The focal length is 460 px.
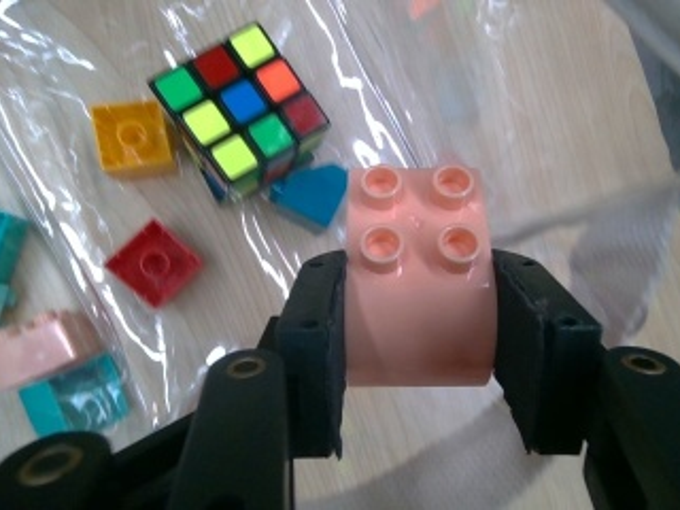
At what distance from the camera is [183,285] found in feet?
0.82

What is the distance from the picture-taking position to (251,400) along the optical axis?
6.2 centimetres

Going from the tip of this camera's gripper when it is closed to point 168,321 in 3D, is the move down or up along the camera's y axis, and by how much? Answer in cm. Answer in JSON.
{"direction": "down", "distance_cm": 2.8}

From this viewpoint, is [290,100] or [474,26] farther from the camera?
[474,26]

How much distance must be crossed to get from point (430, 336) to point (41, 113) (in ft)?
0.79

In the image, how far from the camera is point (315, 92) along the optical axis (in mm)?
270

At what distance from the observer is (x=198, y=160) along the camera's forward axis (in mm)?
233

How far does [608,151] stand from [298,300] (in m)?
0.31

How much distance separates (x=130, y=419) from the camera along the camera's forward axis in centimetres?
24.1

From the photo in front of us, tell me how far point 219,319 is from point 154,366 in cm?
3.9

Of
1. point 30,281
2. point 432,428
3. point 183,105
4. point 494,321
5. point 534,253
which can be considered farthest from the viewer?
point 534,253

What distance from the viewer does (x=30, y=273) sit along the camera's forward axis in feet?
0.78

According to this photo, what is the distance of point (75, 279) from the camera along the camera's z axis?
0.24 m

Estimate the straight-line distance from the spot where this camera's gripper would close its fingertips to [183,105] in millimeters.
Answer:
140

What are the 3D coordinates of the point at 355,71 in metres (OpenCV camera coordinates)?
(0.010, -0.110, 0.276)

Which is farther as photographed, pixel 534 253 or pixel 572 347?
pixel 534 253

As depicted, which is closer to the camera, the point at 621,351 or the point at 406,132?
the point at 621,351

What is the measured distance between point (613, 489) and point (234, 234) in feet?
0.72

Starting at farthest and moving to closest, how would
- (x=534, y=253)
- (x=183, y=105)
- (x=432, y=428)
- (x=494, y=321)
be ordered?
(x=534, y=253), (x=432, y=428), (x=183, y=105), (x=494, y=321)

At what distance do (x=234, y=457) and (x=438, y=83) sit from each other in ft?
0.91

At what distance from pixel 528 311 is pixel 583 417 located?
0.062ft

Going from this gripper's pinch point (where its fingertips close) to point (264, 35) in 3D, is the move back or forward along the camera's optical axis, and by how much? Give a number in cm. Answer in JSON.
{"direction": "forward", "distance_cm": 9.7}

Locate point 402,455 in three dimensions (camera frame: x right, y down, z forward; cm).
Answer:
(3.6, 11.6, 26.4)

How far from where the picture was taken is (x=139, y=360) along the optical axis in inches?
9.58

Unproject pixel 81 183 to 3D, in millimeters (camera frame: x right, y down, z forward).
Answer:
(-130, -36, 245)

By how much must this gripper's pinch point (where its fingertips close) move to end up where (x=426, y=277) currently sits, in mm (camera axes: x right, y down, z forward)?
(0, -2, -15)

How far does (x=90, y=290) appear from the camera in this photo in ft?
0.79
